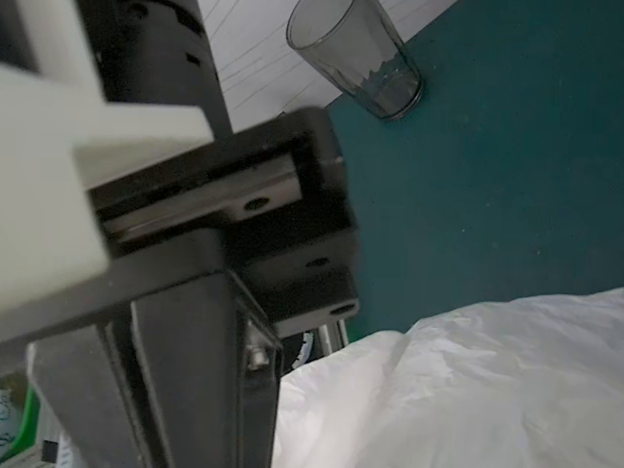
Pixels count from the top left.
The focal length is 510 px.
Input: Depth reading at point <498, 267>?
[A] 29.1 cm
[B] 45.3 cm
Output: B
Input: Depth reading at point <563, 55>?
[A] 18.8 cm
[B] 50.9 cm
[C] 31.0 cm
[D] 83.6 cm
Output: B
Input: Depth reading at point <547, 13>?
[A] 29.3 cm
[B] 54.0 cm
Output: B
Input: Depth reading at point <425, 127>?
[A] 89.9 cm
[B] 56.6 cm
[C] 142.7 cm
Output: B
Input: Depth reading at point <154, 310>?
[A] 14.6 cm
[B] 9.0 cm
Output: B
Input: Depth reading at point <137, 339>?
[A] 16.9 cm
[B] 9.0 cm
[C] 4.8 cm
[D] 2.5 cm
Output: B
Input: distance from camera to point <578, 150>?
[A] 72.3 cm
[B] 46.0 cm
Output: B
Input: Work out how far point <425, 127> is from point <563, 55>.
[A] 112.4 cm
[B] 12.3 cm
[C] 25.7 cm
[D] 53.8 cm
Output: B
